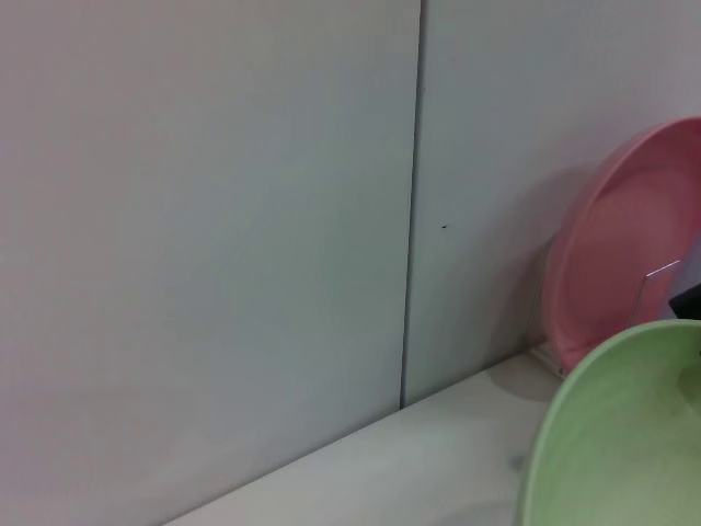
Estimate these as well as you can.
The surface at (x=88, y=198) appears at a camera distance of 29cm.
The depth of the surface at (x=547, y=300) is 42cm.
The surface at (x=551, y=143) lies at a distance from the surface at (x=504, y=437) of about 20cm.
